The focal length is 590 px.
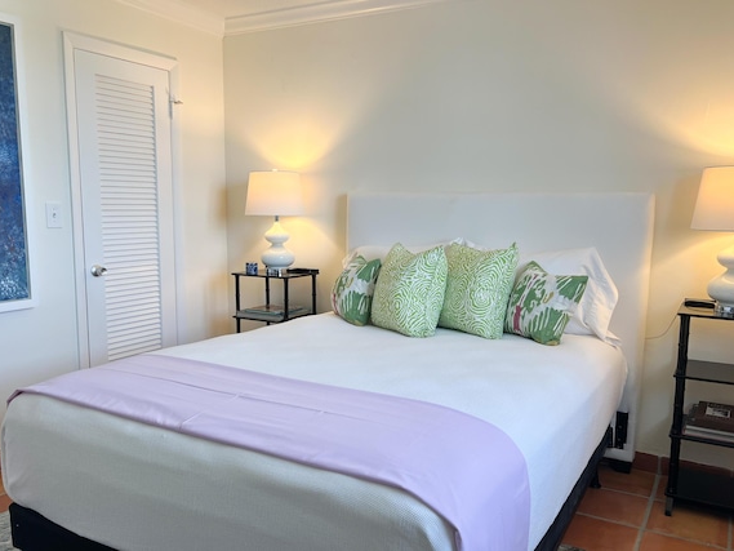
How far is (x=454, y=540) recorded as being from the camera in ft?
3.78

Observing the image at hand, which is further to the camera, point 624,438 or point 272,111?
point 272,111

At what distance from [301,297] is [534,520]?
246 cm

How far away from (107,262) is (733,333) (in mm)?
3111

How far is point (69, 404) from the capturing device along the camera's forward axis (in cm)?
174

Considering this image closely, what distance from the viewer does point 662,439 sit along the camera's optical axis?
2.79 meters

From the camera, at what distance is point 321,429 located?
1.46 meters

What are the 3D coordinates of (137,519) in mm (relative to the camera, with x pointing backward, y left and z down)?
(-1527, 589, 626)

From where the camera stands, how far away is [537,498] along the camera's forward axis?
1.55 meters

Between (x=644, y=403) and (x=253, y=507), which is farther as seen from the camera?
(x=644, y=403)

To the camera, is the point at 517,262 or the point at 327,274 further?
the point at 327,274

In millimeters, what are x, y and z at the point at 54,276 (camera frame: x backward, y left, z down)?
(-2967, 1551, 6)

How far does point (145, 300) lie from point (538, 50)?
2.54 metres

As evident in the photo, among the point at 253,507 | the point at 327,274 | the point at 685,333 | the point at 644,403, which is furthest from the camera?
the point at 327,274

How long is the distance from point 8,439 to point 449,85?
2529 millimetres

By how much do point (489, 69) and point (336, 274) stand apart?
1475 mm

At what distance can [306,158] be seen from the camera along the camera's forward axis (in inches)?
145

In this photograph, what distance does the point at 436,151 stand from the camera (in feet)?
10.6

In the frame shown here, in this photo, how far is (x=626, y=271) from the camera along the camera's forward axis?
8.92 feet

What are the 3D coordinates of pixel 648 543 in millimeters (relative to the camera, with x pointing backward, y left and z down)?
(-2215, -1066, 1017)

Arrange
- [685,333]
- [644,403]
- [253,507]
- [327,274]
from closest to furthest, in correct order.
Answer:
[253,507] → [685,333] → [644,403] → [327,274]

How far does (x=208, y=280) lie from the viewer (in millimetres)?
3911

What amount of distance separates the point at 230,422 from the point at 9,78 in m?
2.15
